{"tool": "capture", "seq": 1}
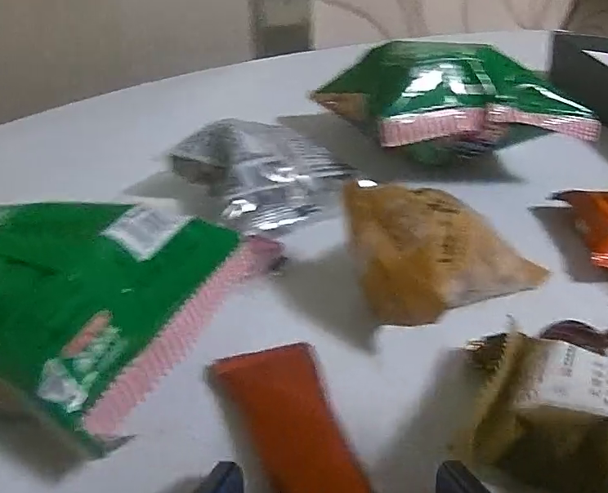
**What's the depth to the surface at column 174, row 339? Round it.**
18 centimetres

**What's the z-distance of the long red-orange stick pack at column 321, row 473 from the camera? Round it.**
16 centimetres

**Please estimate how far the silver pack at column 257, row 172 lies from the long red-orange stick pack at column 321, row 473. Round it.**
14 centimetres

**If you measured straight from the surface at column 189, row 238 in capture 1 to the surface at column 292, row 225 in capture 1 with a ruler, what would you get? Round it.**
9 centimetres

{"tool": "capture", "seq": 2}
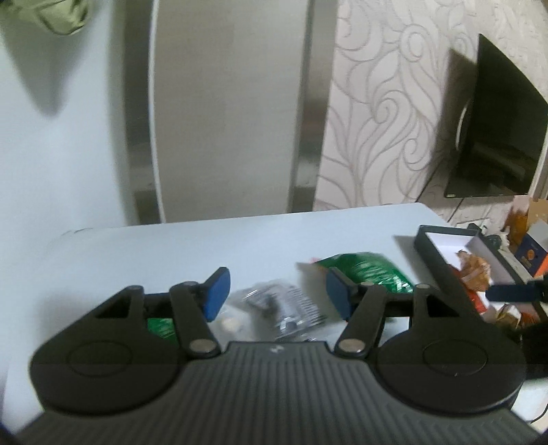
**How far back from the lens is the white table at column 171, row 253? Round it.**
34 centimetres

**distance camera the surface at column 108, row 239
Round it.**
35 centimetres

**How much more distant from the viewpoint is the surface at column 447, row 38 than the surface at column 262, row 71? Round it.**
8 centimetres

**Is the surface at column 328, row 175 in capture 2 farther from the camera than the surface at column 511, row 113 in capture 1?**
yes

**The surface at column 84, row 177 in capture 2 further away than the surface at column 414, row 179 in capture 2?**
no

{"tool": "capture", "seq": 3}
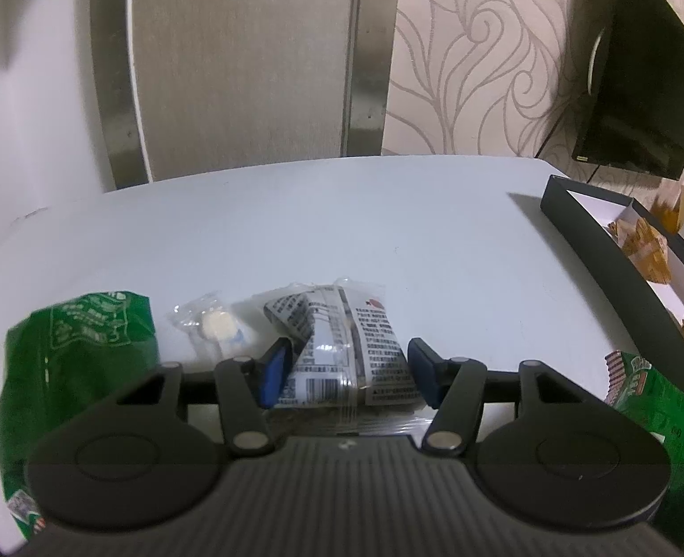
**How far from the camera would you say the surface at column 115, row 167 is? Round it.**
34 centimetres

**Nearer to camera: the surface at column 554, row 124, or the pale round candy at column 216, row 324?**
the pale round candy at column 216, row 324

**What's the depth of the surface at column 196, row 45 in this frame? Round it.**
28 centimetres

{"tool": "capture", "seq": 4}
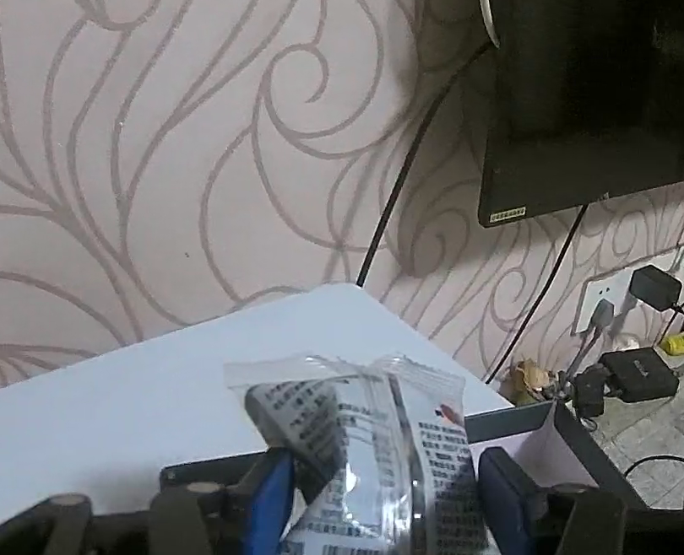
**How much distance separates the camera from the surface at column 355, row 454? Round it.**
12 centimetres

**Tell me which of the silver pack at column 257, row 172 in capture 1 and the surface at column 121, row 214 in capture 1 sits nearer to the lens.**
the surface at column 121, row 214 in capture 1

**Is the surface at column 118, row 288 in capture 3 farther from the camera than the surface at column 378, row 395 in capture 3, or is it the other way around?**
the surface at column 118, row 288 in capture 3

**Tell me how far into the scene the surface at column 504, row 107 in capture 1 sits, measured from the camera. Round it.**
27 centimetres

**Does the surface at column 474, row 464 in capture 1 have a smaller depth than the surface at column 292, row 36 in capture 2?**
yes

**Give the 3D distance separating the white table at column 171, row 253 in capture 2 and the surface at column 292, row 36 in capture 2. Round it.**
42 centimetres

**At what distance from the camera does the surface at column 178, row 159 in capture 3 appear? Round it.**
37 centimetres

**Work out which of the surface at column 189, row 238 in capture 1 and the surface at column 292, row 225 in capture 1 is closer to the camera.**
the surface at column 189, row 238 in capture 1

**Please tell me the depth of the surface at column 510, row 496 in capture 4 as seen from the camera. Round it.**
11 centimetres

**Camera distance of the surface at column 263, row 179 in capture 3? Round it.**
31 centimetres

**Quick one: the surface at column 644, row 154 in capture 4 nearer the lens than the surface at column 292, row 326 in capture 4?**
no

